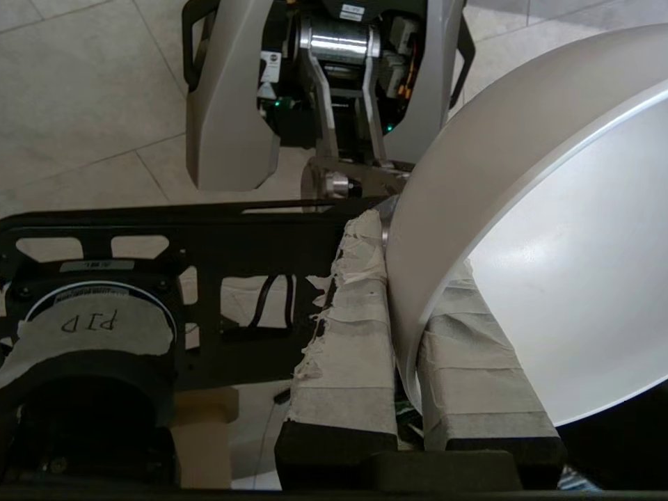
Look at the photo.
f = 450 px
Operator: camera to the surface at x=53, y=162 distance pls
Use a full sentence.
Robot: The camera's distance to the surface at x=53, y=162 comes out to 1.155 m.
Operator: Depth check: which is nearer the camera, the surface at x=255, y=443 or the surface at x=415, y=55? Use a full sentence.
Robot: Between the surface at x=255, y=443 and the surface at x=415, y=55, the one more in the foreground is the surface at x=415, y=55.
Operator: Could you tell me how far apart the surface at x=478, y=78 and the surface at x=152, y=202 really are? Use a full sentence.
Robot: The distance separating the surface at x=478, y=78 and the surface at x=152, y=202 is roughly 0.975 m.
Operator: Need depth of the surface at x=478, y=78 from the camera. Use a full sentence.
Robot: From the lens, the surface at x=478, y=78 is about 1.223 m away.
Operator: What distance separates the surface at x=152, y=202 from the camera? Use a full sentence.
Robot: The surface at x=152, y=202 has a depth from the camera of 1.310 m.
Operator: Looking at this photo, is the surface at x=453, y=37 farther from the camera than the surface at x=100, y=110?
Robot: no
